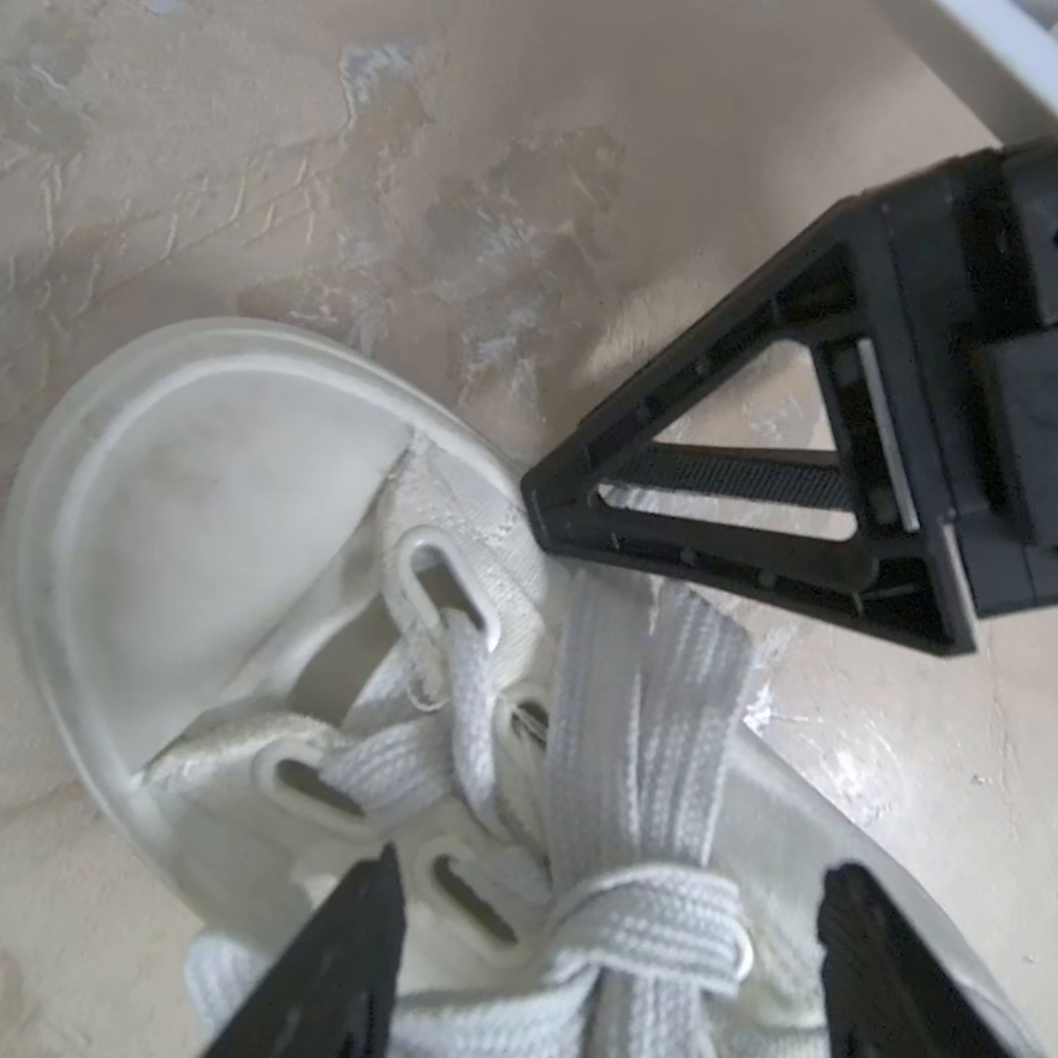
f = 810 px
How long does the knot measure from end to end? Use metres.
Answer: 0.03 m
